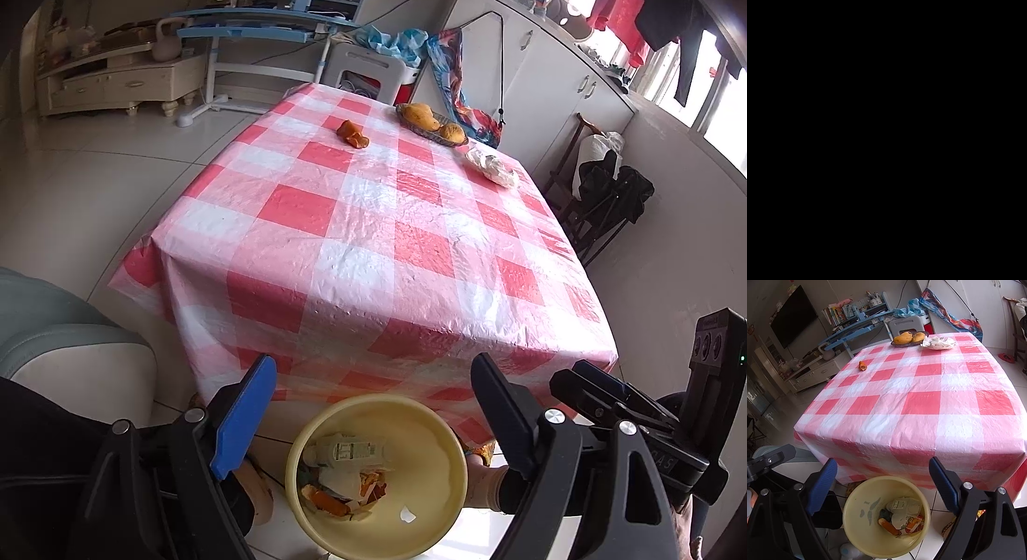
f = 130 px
**Question:** Which lies at the greater depth: the red-and-white checked tablecloth at (926, 403) or the yellow trash bin at (861, 528)?
**Answer:** The yellow trash bin.

**Question:** What distance is the crumpled white wrapper at (939, 343) from the camera at?
**Answer:** 283mm.

**Question:** Straight-line distance, the crumpled white wrapper at (939, 343) to the red-and-white checked tablecloth at (926, 403)?
**Answer:** 213mm.

